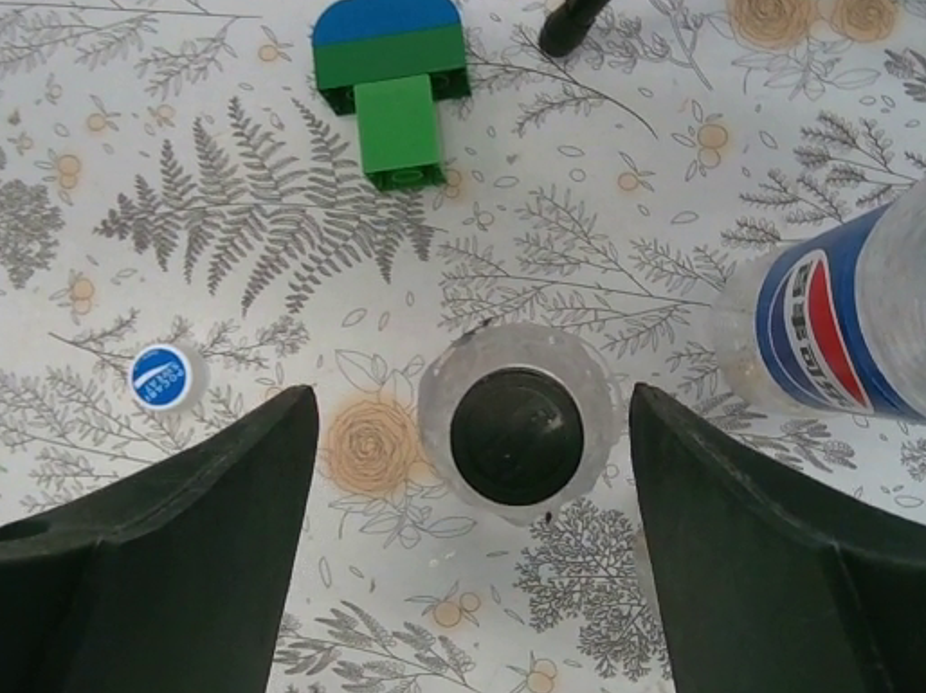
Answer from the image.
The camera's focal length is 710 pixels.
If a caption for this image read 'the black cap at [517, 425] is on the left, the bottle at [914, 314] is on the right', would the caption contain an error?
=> No
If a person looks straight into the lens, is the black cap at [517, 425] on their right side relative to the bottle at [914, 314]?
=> Yes
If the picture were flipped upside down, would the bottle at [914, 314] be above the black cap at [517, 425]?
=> No
